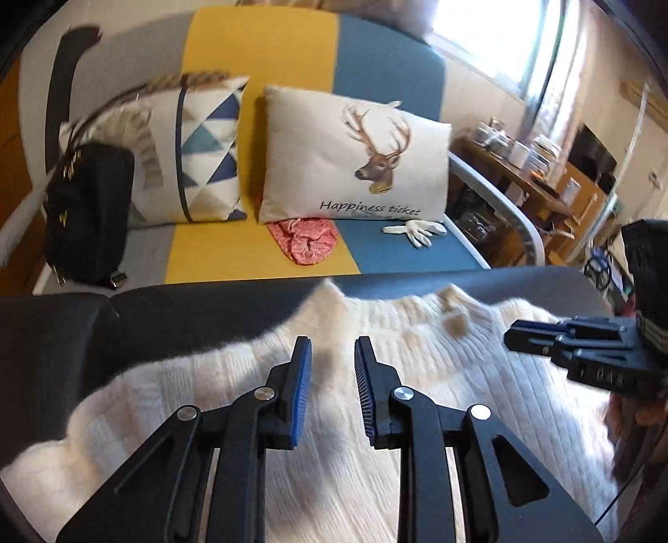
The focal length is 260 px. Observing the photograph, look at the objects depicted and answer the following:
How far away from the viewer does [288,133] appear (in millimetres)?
477

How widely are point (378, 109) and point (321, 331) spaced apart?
1.915ft

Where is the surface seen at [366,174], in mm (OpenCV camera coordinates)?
(83, -234, 541)

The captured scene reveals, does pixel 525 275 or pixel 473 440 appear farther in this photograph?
pixel 525 275

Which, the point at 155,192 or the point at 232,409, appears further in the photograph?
the point at 155,192

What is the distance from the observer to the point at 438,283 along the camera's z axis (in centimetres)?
25.0

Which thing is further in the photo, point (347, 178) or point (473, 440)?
point (347, 178)

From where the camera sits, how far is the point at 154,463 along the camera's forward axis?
4.3 cm

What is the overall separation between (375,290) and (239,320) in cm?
12.0

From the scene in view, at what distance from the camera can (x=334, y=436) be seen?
11.9 centimetres

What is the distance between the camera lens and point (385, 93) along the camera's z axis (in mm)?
560

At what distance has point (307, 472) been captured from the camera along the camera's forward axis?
0.339ft

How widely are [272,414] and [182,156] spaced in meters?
0.518

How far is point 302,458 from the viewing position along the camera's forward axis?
108mm

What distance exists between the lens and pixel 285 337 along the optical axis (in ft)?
0.481

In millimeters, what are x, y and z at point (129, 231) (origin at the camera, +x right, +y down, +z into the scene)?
(-481, -111, 469)

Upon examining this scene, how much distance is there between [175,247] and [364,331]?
0.471 m

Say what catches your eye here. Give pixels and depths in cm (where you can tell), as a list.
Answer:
- sofa (259, 50)
- white knitted sweater (334, 425): 12.3 cm
- black bag (88, 209)
- deer cushion (355, 159): 51.7 cm
- white glove (413, 231): 63.5 cm
- pink cloth (305, 242): 52.6 cm
